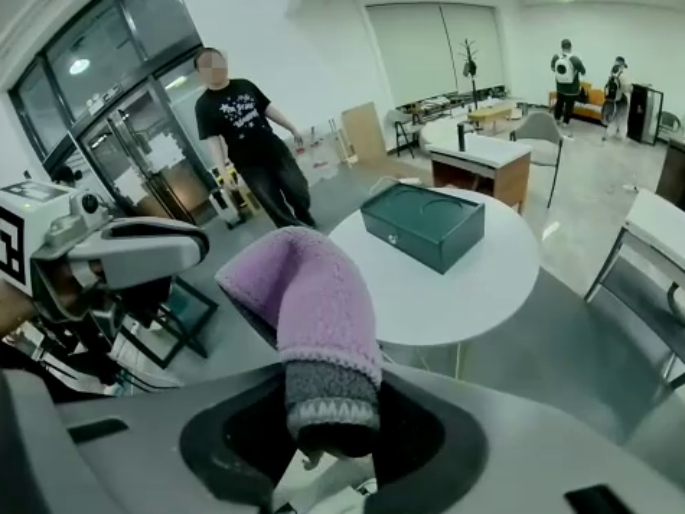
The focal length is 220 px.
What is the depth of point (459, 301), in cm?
32.8
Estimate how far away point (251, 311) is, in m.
0.111
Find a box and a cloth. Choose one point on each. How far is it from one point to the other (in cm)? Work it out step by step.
Box: pixel (433, 225), depth: about 38.7 cm
Cloth: pixel (297, 289), depth: about 9.7 cm
Difference across the image: about 21.2 cm
Depth difference = 38.7 - 9.7 = 29.0 cm
Distance = sqrt(difference across the image^2 + depth difference^2) = sqrt(21.2^2 + 29.0^2) = 35.9 cm
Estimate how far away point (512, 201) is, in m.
1.178
